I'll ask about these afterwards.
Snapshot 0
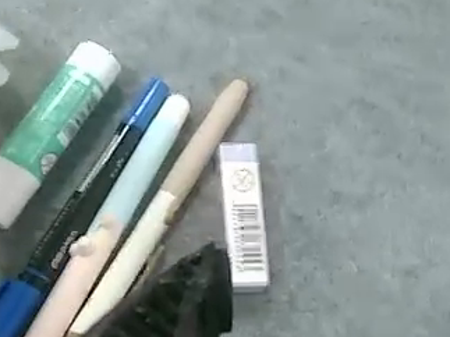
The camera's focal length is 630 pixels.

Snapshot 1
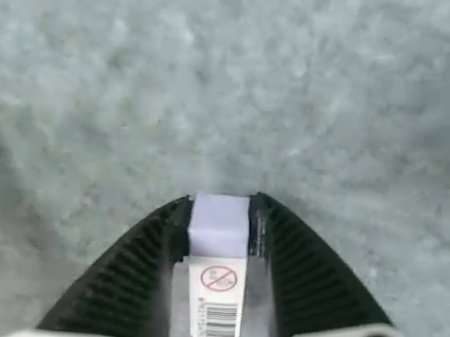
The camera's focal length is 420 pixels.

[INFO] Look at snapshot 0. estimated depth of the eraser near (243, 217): 0.25 m
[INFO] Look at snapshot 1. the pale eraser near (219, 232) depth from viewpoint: 0.12 m
